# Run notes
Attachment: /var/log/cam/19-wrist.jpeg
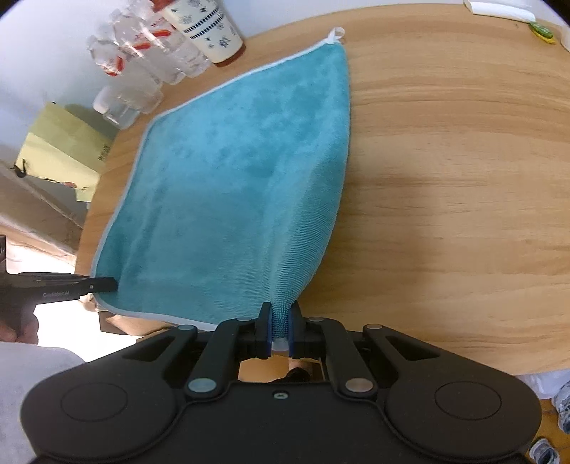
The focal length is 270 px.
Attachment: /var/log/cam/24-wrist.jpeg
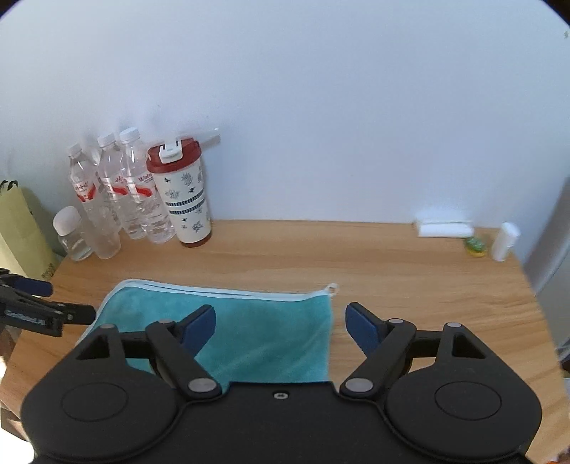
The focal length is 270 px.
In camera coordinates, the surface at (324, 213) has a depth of 465mm.
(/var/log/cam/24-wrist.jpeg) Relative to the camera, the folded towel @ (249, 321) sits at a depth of 343mm.
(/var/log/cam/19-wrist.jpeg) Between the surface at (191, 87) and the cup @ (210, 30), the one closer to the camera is the cup @ (210, 30).
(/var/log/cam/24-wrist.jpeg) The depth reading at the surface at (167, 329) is 83mm.
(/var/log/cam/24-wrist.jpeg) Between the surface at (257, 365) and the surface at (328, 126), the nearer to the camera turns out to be the surface at (257, 365).
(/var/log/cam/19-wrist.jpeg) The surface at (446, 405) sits 43mm from the camera.
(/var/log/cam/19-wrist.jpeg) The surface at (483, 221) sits 162mm from the camera.
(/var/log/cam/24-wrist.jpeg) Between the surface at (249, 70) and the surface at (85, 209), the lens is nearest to the surface at (249, 70).
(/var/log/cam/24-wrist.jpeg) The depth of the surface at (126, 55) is 278mm.
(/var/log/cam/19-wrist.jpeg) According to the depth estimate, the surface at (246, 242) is 236mm from the camera.
